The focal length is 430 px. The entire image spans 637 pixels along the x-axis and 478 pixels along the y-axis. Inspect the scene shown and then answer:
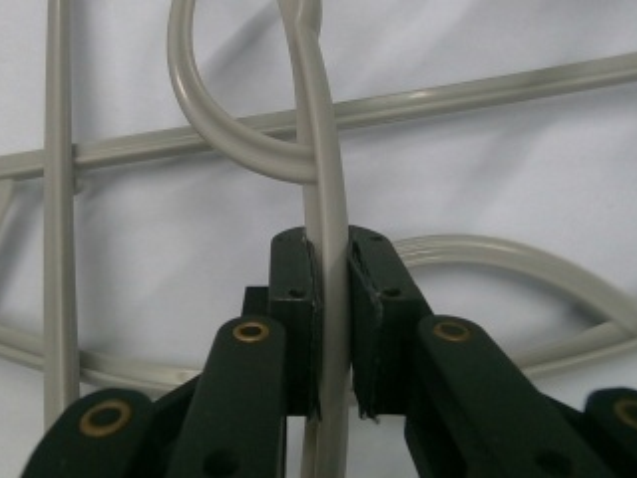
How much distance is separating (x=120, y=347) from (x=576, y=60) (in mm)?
202

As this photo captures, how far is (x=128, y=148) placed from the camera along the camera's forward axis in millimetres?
151

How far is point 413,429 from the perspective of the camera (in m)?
0.075

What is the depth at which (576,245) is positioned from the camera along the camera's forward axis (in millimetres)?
151

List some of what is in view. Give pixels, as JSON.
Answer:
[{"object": "grey plastic hanger", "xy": [325, 188]}]

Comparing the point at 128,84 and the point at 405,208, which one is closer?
the point at 405,208

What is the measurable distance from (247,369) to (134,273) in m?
0.101

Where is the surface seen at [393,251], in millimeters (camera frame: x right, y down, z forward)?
(16, 3, 94)

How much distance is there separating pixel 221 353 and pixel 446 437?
36 millimetres

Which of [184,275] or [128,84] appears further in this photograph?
[128,84]

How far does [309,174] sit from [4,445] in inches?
4.96

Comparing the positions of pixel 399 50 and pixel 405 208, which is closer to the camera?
pixel 405 208

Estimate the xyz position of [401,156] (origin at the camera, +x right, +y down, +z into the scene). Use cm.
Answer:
(3.0, -3.1, 16.3)

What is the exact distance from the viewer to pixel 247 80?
17.6 cm

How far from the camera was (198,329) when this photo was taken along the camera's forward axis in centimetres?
13.9

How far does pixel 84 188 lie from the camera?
0.513 ft

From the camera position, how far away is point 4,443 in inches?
4.96

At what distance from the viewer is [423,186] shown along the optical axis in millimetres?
158
